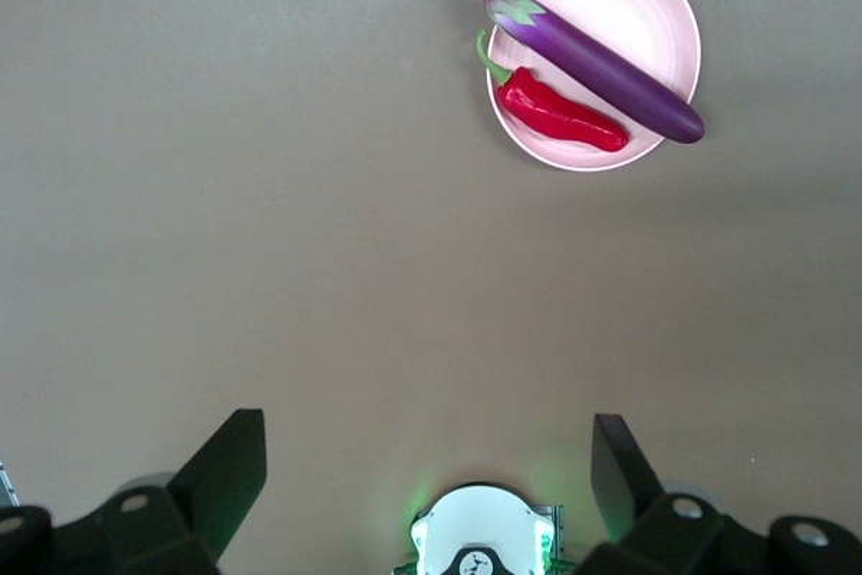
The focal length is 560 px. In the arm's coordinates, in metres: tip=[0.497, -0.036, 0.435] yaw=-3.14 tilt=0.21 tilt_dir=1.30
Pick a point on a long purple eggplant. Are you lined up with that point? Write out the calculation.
Long purple eggplant: pixel (634, 92)
Spot straight below the gripper: (478, 173)
Gap right in the image ≈ 0.140 m
Gap up in the image ≈ 0.085 m
Image right, in the arm's axes = (cos(yaw), sin(yaw)) = (cos(-3.14), sin(-3.14)) = (-1.000, -0.002)
Image up, in the arm's axes = (-sin(yaw), cos(yaw)) = (0.002, -1.000)
Move = gap right · image right + gap up · image up = 0.140 · (-1.000, -0.002) + 0.085 · (0.002, -1.000) = (-0.140, -0.085) m
Target = tip + move = (0.497, -0.036) + (-0.140, -0.085) = (0.357, -0.121) m
Length of the move = √((-0.140)² + (-0.085)²) = 0.164 m
Lined up (within 0.02 m)? 0.164 ≥ 0.02, so no
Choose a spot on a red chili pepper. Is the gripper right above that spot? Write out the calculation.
Red chili pepper: pixel (553, 115)
Spot straight below the gripper: (478, 173)
Gap right in the image ≈ 0.072 m
Gap up in the image ≈ 0.063 m
Image right, in the arm's axes = (cos(yaw), sin(yaw)) = (cos(-3.14), sin(-3.14)) = (-1.000, -0.002)
Image up, in the arm's axes = (-sin(yaw), cos(yaw)) = (0.002, -1.000)
Move = gap right · image right + gap up · image up = 0.072 · (-1.000, -0.002) + 0.063 · (0.002, -1.000) = (-0.072, -0.063) m
Target = tip + move = (0.497, -0.036) + (-0.072, -0.063) = (0.425, -0.099) m
Length of the move = √((-0.072)² + (-0.063)²) = 0.096 m
Lined up (within 0.02 m)? 0.096 ≥ 0.02, so no
